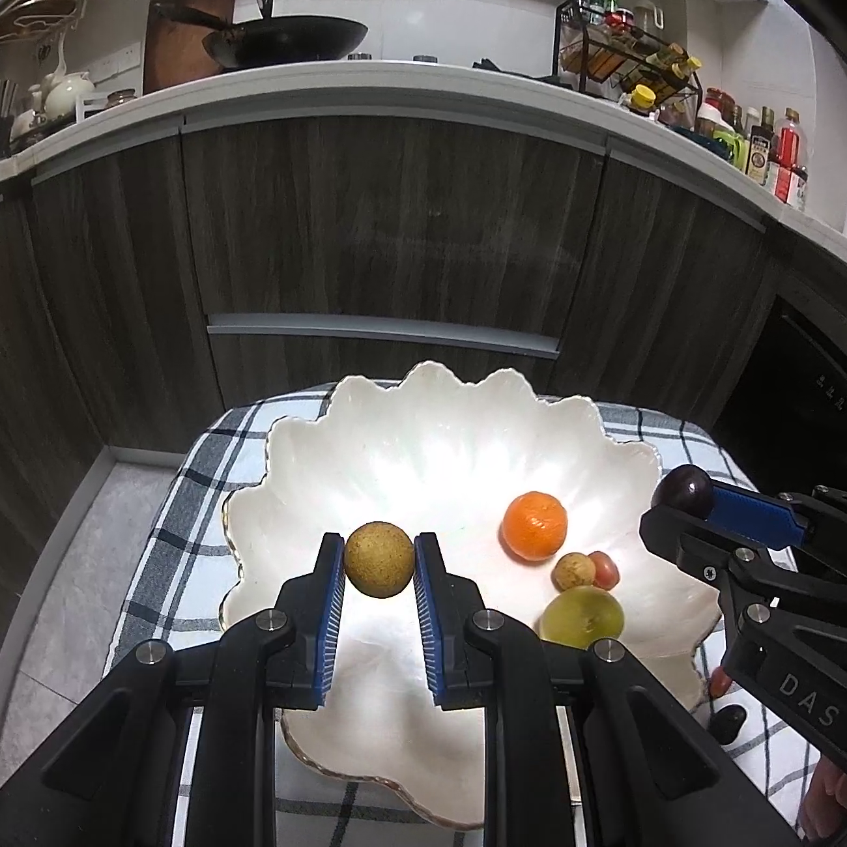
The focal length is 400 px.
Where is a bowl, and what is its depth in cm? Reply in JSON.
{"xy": [416, 417], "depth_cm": 28.7}
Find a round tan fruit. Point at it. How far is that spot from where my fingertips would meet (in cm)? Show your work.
Where the fingertips would meet: pixel (378, 548), depth ≈ 13.1 cm
Round tan fruit: pixel (378, 559), depth ≈ 10.7 cm
Ahead = object depth − fingertip depth = 10.7 − 13.1 = -2.4 cm
Right of the fingertips ≈ 0.0 cm
Down from the fingertips ≈ -0.3 cm
Straight-line distance = √(ahead² + right² + down²) = √((-2.4)² + 0.0² + (-0.3)²) = 2.4 cm
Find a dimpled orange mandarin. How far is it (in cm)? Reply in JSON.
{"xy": [535, 526], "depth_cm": 22.6}
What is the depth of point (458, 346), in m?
0.600
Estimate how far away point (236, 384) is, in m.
0.689
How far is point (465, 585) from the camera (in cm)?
9.1
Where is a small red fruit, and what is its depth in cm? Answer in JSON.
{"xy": [605, 569], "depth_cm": 22.1}
